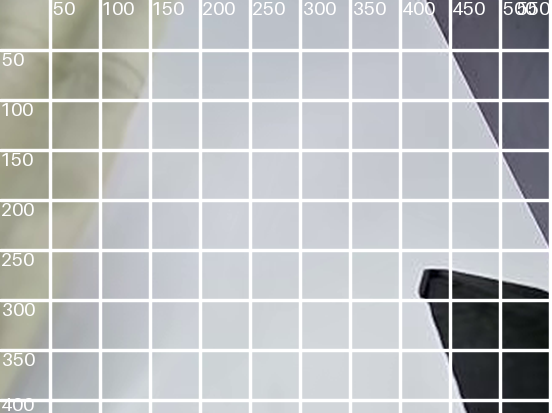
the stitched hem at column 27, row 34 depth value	106 mm.
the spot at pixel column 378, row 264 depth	205 mm.
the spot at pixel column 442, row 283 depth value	99 mm.
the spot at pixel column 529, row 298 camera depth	79 mm.
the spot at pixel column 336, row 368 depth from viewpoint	178 mm.
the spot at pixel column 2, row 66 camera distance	102 mm.
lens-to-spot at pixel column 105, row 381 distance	116 mm.
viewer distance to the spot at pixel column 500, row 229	278 mm.
